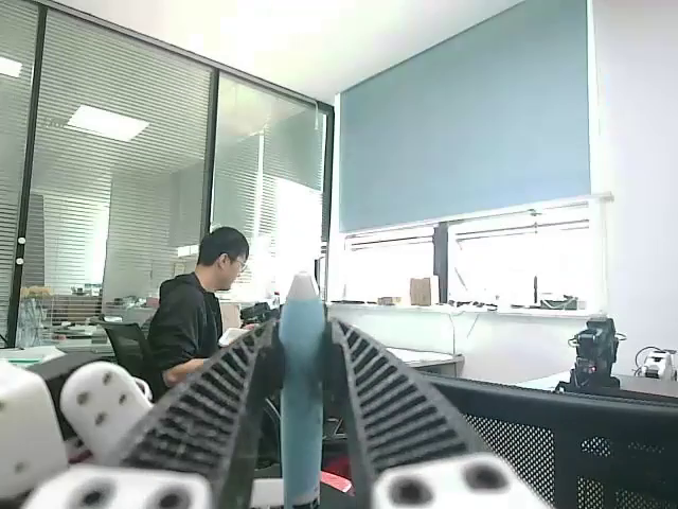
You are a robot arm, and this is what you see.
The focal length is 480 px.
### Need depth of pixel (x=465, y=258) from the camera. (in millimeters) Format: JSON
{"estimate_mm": 2537}

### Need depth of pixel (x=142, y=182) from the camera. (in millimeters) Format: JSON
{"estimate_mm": 2822}

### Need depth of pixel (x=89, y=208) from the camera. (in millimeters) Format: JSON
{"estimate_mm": 2661}

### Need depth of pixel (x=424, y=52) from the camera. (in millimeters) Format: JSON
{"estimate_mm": 2773}

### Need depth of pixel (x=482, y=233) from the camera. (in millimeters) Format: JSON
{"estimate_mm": 2467}

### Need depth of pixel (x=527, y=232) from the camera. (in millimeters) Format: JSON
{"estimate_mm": 2290}

